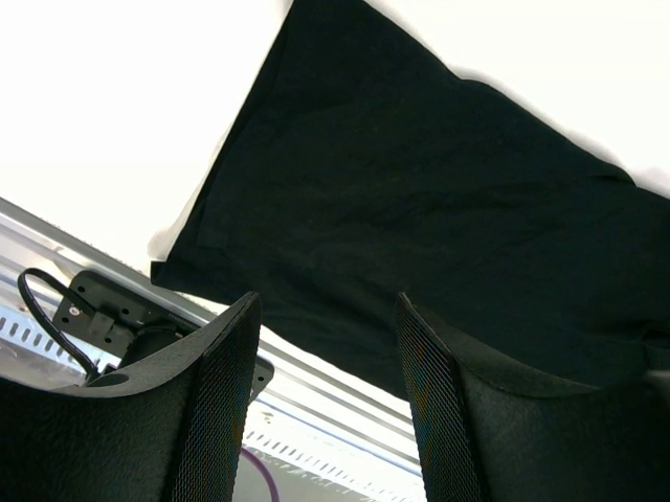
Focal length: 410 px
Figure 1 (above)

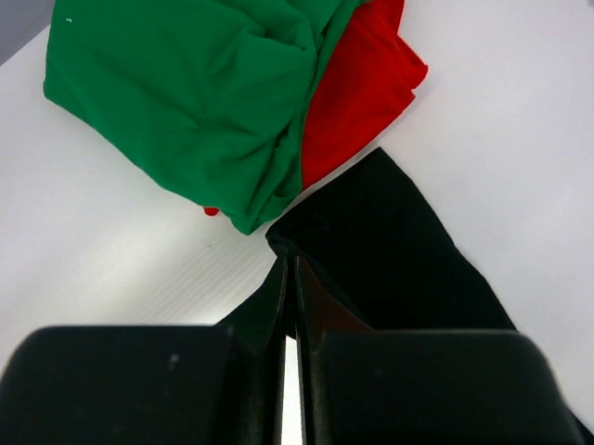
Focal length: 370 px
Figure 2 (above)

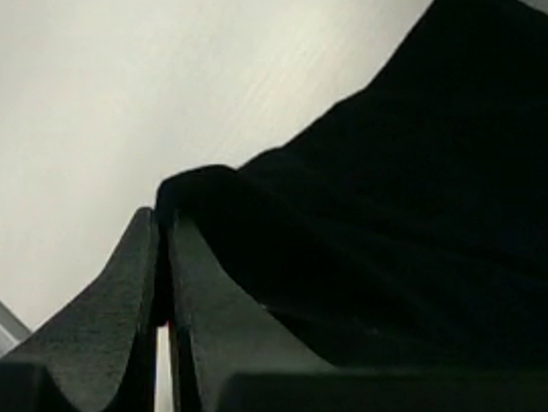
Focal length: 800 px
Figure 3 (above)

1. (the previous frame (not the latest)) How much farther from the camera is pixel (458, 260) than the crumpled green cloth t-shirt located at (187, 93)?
54 millimetres.
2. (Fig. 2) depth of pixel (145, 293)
318 millimetres.
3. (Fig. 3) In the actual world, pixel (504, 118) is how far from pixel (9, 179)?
244 millimetres.
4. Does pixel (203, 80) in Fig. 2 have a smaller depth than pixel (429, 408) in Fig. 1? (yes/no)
No.
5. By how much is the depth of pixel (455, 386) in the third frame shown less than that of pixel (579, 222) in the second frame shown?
301 millimetres.
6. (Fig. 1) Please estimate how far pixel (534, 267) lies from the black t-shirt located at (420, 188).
129 millimetres.
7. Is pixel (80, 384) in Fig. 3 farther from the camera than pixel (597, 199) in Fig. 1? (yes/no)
No.
